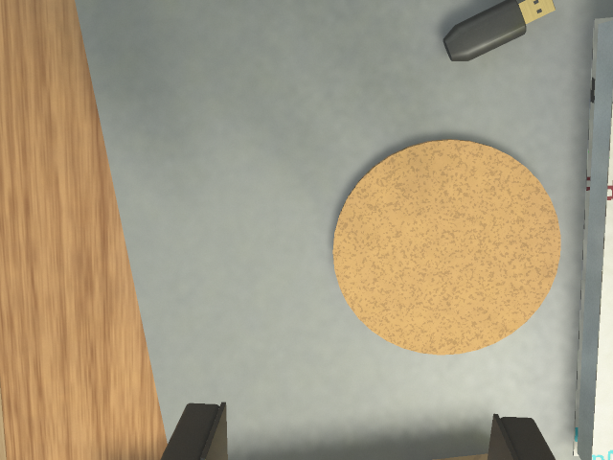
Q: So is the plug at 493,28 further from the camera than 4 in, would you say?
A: Yep.
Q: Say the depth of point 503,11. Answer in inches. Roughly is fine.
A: Roughly 8 in from the viewpoint.
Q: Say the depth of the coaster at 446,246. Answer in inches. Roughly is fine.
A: Somewhere near 9 in.
